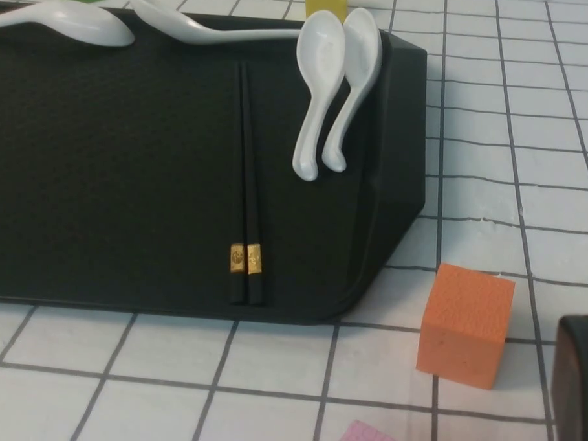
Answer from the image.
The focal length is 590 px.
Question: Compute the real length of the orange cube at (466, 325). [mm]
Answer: 49 mm

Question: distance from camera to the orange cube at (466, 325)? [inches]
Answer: 9.3 in

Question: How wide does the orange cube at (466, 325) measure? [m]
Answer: 0.034 m

